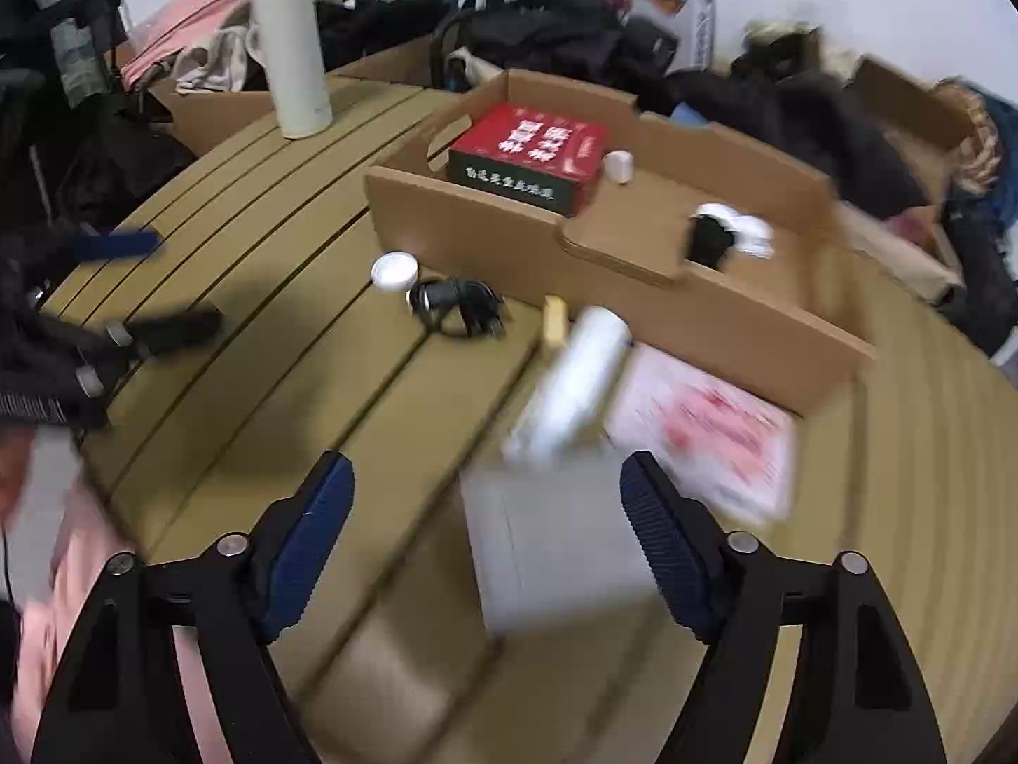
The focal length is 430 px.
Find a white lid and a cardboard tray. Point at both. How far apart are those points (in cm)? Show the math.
White lid: at (395, 271), depth ≈ 26.3 cm
Cardboard tray: at (467, 217), depth ≈ 22.6 cm
Offset across the image ≈ 5.2 cm
Depth offset = 26.3 - 22.6 = 3.7 cm
Straight-line distance = √(offset across the image² + depth offset²) = √(5.2² + 3.7²) = 6.4 cm
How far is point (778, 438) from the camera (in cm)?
19.0
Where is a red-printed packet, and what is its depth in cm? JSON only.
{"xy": [705, 427], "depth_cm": 19.3}
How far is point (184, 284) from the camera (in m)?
0.276
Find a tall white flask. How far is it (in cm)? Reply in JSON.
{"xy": [289, 42], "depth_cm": 31.1}
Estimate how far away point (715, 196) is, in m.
0.333
